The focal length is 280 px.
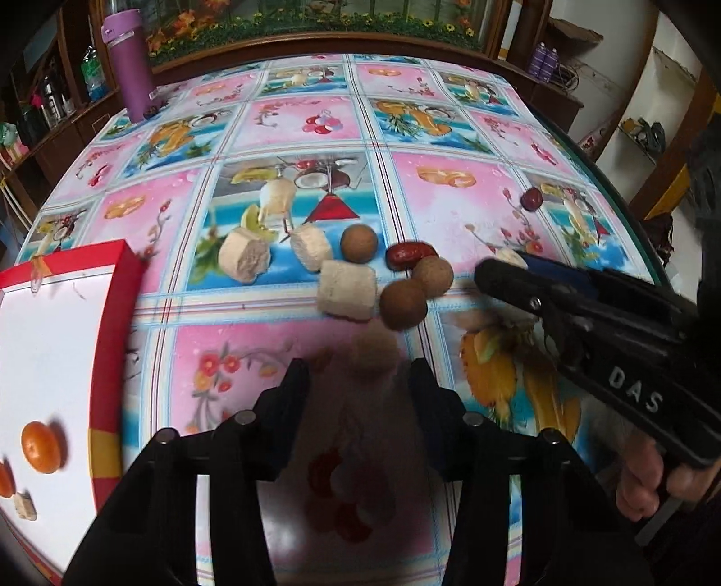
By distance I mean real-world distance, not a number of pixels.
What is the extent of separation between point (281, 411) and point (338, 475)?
0.047 metres

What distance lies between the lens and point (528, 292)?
0.100 m

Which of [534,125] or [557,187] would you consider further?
[534,125]

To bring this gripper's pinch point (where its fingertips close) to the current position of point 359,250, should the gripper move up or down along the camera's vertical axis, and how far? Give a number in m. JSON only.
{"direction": "up", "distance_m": 0.059}

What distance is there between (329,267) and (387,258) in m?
0.039

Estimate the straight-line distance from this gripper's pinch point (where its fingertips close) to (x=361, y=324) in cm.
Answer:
2.3

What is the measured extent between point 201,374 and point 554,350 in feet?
0.661

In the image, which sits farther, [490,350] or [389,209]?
[389,209]

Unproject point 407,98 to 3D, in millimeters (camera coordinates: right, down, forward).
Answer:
(67, -267, 297)

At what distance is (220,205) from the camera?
0.175 meters

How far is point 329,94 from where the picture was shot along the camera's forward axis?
28.4 cm

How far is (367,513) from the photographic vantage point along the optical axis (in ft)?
0.309

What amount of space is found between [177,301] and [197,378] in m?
0.050

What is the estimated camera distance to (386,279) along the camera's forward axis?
153 millimetres

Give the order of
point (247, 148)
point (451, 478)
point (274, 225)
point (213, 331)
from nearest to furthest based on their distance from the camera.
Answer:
1. point (451, 478)
2. point (213, 331)
3. point (274, 225)
4. point (247, 148)

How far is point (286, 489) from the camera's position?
97 millimetres

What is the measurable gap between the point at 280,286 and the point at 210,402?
0.072 metres

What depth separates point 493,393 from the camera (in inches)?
4.92

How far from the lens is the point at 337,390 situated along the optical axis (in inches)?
4.82

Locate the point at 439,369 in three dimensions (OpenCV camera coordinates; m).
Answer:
(0.041, 0.036, 0.130)

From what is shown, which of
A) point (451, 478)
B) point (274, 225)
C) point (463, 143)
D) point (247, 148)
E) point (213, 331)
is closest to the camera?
point (451, 478)

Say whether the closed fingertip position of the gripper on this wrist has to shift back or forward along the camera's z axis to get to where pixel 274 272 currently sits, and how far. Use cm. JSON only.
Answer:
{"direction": "forward", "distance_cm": 2.0}

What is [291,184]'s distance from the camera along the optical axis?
0.188 m

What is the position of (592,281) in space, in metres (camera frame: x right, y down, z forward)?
(0.123, -0.008, 0.106)

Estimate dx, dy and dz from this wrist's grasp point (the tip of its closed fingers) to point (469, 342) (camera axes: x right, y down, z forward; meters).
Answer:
(0.060, -0.011, 0.008)

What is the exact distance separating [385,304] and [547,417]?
0.373 ft

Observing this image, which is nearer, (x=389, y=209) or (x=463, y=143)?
(x=389, y=209)
